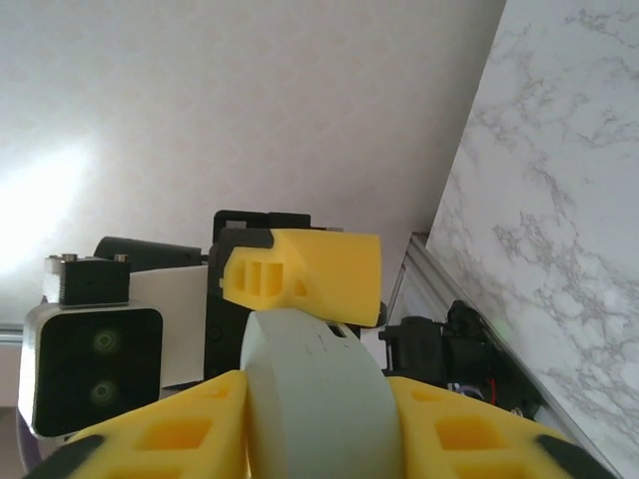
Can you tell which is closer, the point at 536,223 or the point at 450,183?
the point at 536,223

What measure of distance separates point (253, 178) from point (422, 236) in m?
0.349

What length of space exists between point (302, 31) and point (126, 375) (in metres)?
0.589

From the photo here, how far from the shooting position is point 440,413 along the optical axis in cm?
7.0

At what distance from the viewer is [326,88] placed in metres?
0.640

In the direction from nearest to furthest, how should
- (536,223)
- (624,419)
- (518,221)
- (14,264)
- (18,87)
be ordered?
(624,419), (536,223), (518,221), (18,87), (14,264)

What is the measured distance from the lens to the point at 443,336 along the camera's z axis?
51.1 cm

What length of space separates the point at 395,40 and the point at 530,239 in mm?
379

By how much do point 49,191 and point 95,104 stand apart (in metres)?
0.167

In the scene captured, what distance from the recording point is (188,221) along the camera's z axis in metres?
0.698

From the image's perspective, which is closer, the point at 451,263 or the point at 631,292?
the point at 631,292

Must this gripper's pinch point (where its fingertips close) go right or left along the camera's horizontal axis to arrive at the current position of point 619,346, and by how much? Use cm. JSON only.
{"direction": "right", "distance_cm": 27.3}

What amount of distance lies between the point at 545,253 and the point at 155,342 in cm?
44.4

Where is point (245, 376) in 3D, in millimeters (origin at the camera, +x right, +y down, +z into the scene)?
(-17, 30, 89)

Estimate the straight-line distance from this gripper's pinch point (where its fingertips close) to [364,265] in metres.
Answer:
0.035

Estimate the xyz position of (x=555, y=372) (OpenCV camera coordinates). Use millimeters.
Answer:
(255, 141, 422)

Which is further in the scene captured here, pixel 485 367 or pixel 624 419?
pixel 485 367

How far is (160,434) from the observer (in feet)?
0.233

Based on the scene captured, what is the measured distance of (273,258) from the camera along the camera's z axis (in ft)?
0.379

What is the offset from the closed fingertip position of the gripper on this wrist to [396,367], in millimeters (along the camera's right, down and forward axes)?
(94, 117, 386)

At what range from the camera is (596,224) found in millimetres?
391

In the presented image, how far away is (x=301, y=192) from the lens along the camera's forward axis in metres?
0.711

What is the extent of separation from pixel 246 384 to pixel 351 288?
0.036 meters

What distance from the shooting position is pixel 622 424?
1.137 ft

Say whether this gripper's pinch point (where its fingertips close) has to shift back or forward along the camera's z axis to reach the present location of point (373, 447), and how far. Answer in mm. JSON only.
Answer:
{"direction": "back", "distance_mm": 25}

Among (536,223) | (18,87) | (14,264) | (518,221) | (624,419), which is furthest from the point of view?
(14,264)

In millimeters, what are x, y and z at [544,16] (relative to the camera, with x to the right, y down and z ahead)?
(283, -284, 490)
